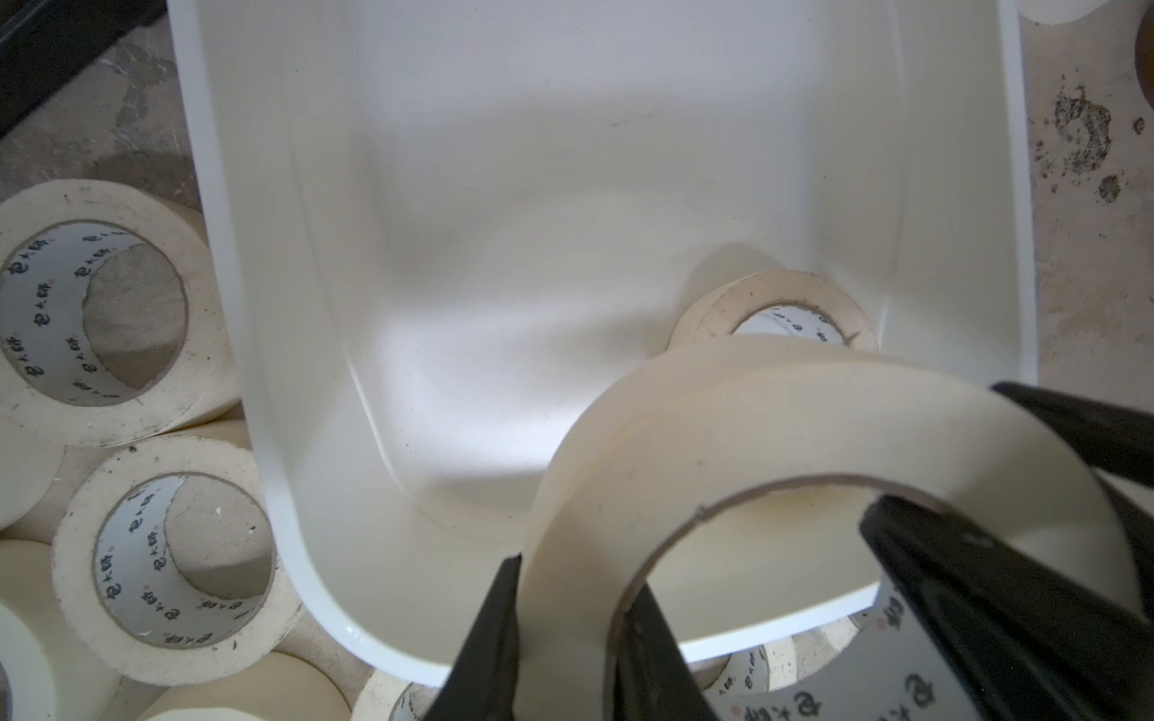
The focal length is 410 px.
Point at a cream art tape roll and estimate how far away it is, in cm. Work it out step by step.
Position in the image: (110, 411)
Endpoints: (119, 184), (119, 444)
Size in the image = 444 − 184 = 260 px
Real size ≈ 11.3 cm
Distance = focal length × real size ÷ size in the image = 410 × 11.3 ÷ 260 = 17.8 cm
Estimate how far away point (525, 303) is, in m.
0.240
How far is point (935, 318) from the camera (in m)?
0.211
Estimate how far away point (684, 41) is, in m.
0.248
